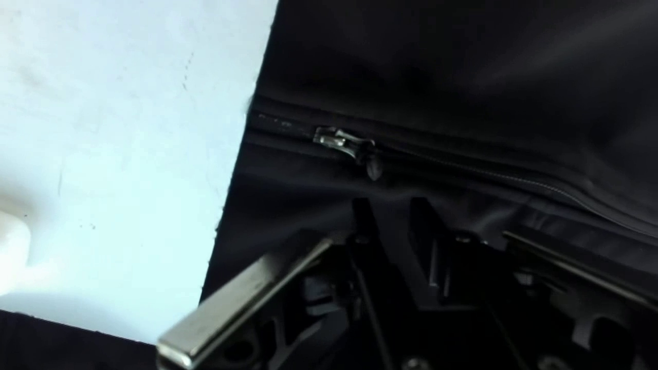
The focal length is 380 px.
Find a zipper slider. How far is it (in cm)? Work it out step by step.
Location: (332, 137)
Opposite edges: (321, 126), (381, 165)
Span in the image = sqrt((381 - 321)^2 + (165 - 126)^2) = 72 px
True span: about 3.3 cm
Distance = focal length * true span / span in the image = 380 * 3.3 / 72 = 17.4 cm
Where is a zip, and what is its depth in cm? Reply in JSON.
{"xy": [366, 150], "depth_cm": 17.3}
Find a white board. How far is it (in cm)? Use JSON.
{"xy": [129, 72], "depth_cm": 14.9}
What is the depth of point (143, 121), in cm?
15.7
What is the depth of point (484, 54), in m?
0.156
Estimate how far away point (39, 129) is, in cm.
15.8
